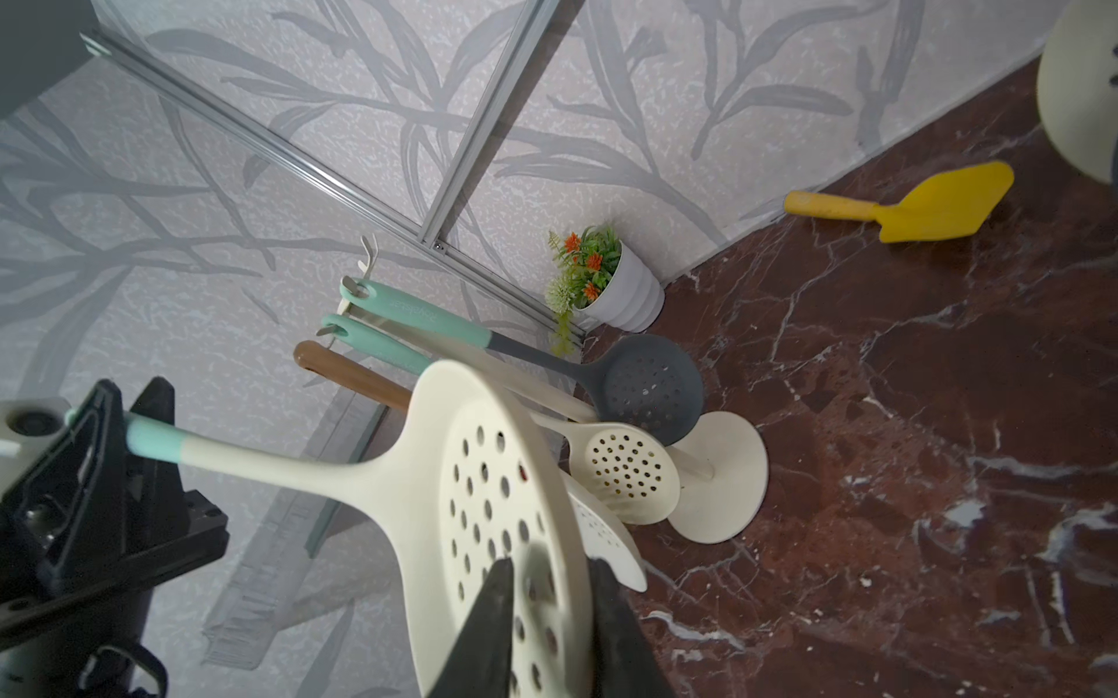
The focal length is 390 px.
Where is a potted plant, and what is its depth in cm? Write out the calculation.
Pixel: (603, 284)
Edge pixels: (545, 295), (655, 278)
Apparent size = √((655 - 545)² + (295 - 278)²) = 111 px
Physical size ≈ 18.6 cm
Distance from the camera = focal length × physical size / apparent size = 390 × 18.6 / 111 = 65.4 cm
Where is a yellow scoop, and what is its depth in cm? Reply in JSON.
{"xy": [949, 205], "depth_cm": 33.8}
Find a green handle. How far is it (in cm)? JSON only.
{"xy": [393, 303], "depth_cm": 28.1}
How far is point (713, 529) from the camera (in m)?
0.406
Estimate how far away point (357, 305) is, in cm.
27.4
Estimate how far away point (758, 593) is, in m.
0.349
